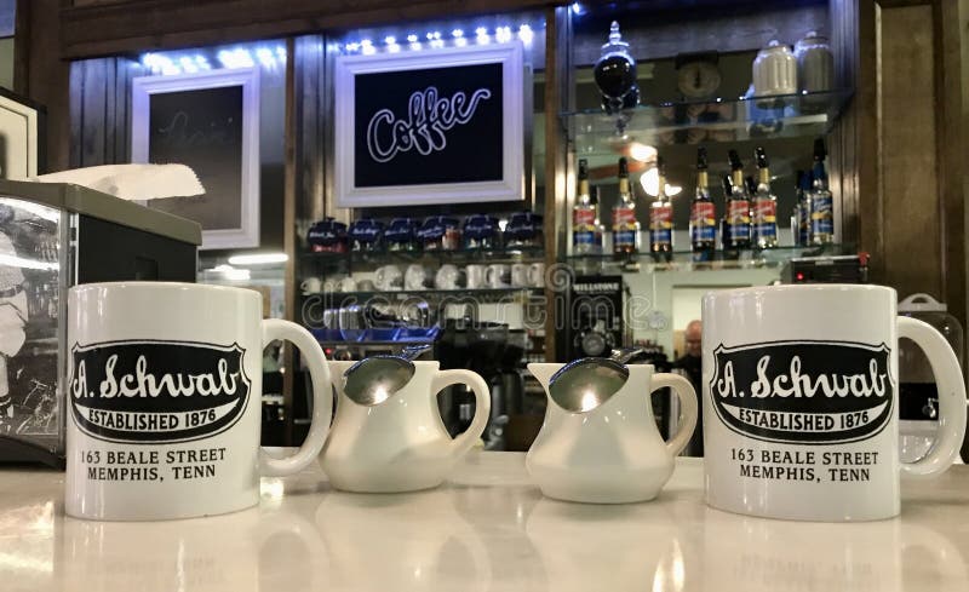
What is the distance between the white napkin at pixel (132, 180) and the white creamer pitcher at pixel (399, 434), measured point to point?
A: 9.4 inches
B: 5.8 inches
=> A
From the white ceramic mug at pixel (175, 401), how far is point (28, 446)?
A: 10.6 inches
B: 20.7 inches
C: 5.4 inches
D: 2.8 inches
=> C
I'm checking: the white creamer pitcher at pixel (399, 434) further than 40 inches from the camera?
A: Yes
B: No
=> B
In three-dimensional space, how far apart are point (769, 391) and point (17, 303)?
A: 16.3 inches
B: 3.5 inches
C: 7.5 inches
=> A
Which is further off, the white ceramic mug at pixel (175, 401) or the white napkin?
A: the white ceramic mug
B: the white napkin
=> B
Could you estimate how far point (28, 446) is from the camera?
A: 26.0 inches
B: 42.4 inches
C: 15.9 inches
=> A
